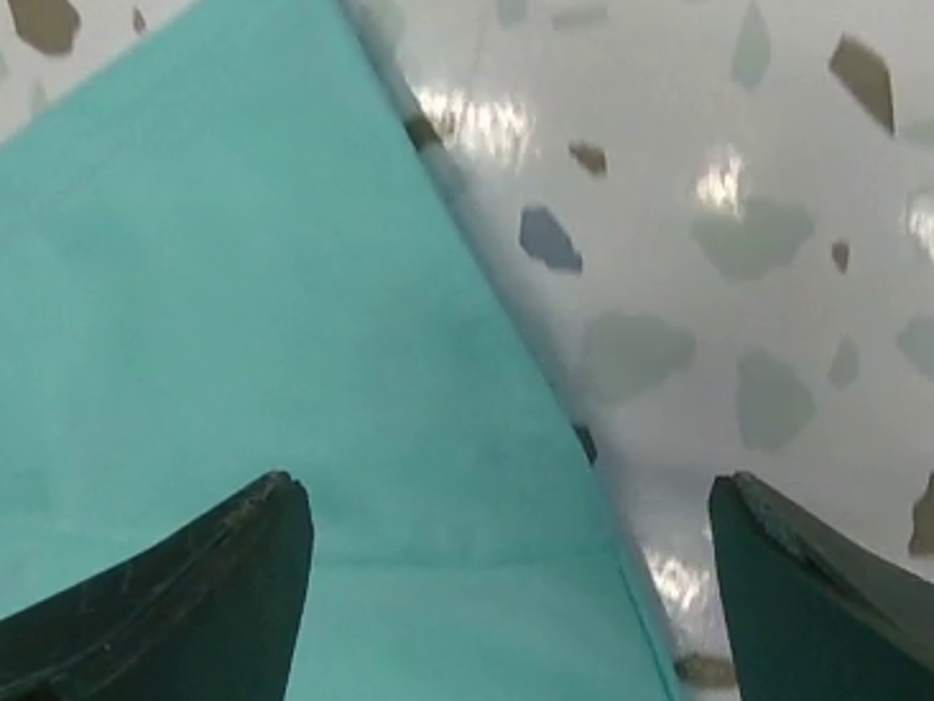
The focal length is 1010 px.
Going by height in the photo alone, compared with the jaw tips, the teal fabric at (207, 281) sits higher.
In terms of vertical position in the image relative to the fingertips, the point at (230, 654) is further down.
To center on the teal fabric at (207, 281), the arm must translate left.
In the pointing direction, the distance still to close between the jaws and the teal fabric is 75 millimeters.
